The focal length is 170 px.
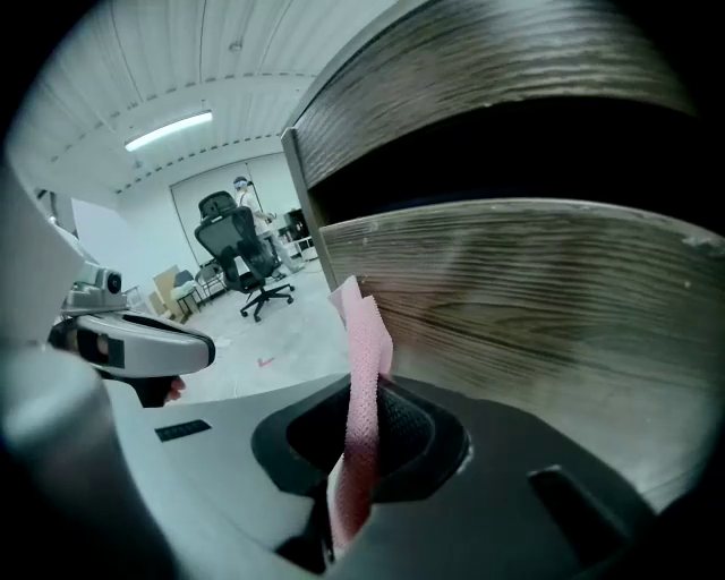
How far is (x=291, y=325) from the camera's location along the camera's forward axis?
1.278 meters

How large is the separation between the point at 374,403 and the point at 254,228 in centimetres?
160.0

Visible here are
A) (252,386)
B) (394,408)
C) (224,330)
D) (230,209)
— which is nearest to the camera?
(394,408)

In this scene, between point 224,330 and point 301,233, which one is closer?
point 224,330

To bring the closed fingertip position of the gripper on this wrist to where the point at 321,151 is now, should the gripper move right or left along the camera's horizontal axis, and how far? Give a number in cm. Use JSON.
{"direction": "left", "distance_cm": 1.9}

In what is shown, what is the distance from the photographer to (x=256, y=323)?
4.792ft

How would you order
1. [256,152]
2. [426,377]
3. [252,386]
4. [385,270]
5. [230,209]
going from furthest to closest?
[256,152]
[230,209]
[252,386]
[426,377]
[385,270]

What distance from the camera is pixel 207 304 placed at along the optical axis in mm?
2613

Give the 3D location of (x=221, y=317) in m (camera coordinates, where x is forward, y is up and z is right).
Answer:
(1.844, -0.367, -1.848)

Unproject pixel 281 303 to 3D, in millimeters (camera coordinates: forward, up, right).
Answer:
(1718, -143, -873)

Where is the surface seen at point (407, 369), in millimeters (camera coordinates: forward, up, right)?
(134, -68, 37)

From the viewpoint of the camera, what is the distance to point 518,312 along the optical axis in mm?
54

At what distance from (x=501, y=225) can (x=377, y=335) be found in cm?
8.6

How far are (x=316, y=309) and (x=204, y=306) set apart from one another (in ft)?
9.512

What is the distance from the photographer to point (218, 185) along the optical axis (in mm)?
2607

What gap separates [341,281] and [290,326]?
1285 millimetres

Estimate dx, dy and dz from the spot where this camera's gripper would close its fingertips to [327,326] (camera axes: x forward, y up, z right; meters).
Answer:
(1.045, -0.203, -0.239)

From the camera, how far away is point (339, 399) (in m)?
0.077

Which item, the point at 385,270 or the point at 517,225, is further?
the point at 385,270

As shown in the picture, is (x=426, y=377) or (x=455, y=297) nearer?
(x=455, y=297)

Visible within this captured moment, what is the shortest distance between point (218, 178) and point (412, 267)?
4.568 meters

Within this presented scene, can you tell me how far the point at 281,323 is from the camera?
134.9cm

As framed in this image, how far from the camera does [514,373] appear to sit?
64 mm

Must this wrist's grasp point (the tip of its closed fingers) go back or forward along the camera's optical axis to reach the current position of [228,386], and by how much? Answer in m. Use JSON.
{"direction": "forward", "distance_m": 0.715}

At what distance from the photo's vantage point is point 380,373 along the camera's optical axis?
95 mm

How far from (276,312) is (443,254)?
173.6cm

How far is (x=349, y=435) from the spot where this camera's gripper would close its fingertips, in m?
0.040
